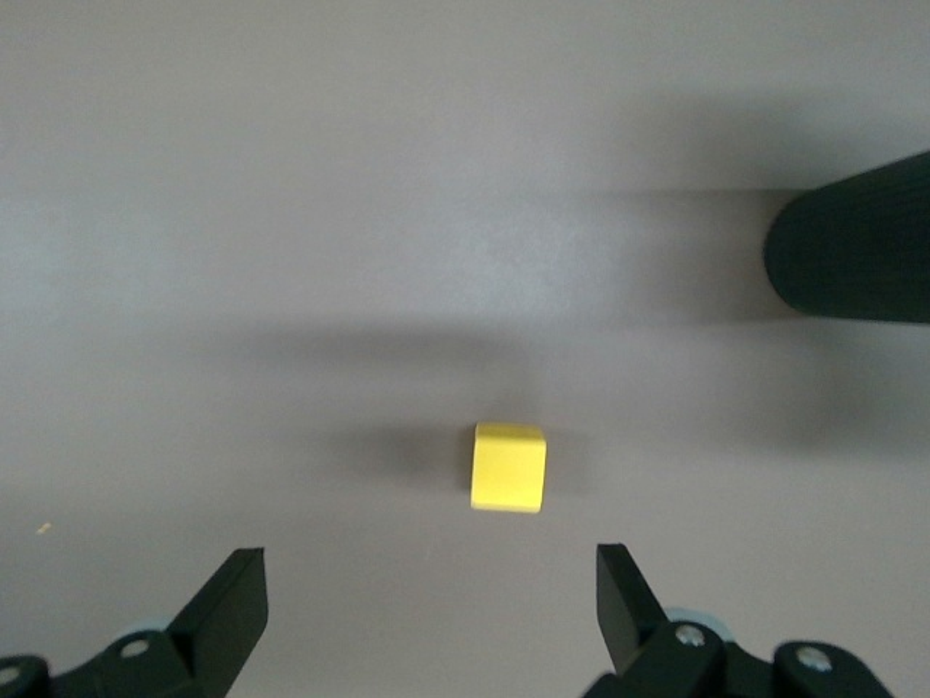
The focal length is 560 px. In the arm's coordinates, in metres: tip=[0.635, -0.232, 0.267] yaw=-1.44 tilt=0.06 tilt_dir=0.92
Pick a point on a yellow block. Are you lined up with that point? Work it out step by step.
Yellow block: at (509, 468)
Spot straight below the gripper: (465, 401)
Offset right in the image ~ 0.032 m
Offset up in the image ~ -0.041 m
Image right, in the arm's axes = (cos(yaw), sin(yaw)) = (cos(-1.44), sin(-1.44)) = (0.130, -0.991)
Image up, in the arm's axes = (-sin(yaw), cos(yaw)) = (0.991, 0.130)
Move = offset right * image right + offset up * image up = 0.032 * (0.130, -0.991) + (-0.041) * (0.991, 0.130) = (-0.036, -0.037) m
Target = tip + move = (0.635, -0.232) + (-0.036, -0.037) = (0.599, -0.269) m
Length of the move = sqrt((-0.036)**2 + (-0.037)**2) = 0.052 m
Lined up (within 0.02 m)? 0.052 >= 0.02, so no
